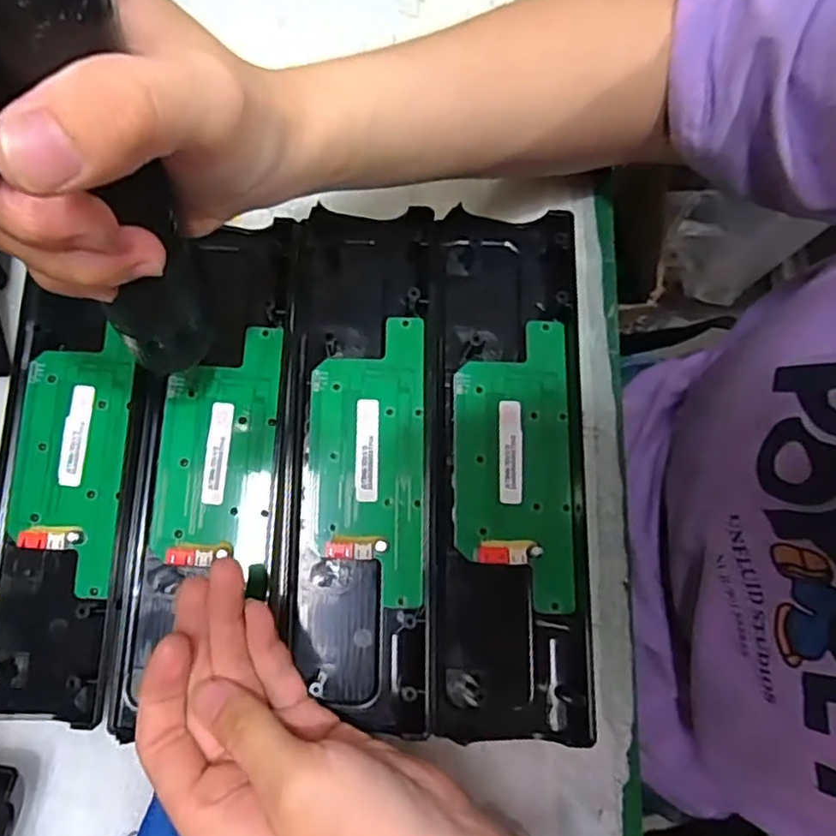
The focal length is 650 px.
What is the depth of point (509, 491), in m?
0.29
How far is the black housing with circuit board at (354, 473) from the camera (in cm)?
31.2
